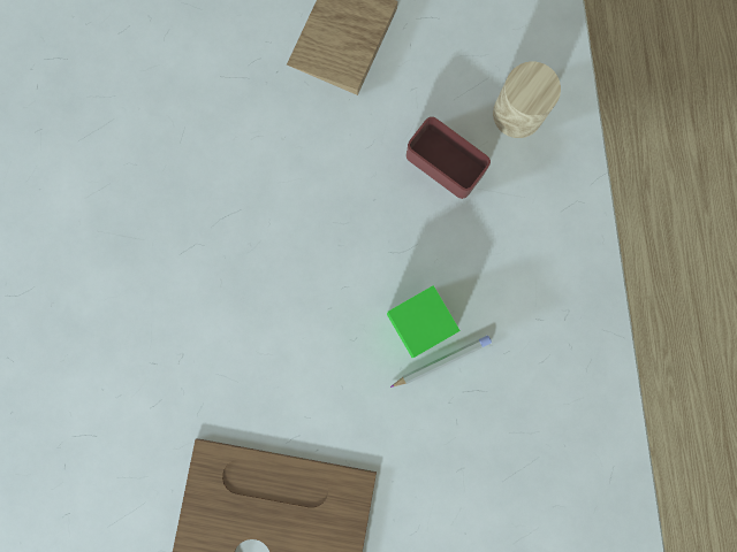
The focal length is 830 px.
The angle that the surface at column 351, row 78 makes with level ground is 13°.
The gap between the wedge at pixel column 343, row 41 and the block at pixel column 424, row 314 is 191mm.
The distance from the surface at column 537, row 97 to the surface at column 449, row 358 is 235mm.
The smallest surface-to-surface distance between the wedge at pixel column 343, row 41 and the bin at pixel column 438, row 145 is 68mm.
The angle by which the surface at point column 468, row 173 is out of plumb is 90°.
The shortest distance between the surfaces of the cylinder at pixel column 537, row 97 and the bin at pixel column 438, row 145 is 36mm.
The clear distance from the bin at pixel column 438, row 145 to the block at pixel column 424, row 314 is 88mm.
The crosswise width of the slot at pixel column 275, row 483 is 30mm.
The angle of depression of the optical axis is 84°.
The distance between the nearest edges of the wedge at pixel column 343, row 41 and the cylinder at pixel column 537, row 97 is 118mm.
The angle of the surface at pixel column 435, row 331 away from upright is 90°.
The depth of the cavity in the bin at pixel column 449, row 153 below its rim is 33mm.
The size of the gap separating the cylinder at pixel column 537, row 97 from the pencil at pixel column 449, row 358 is 183mm.
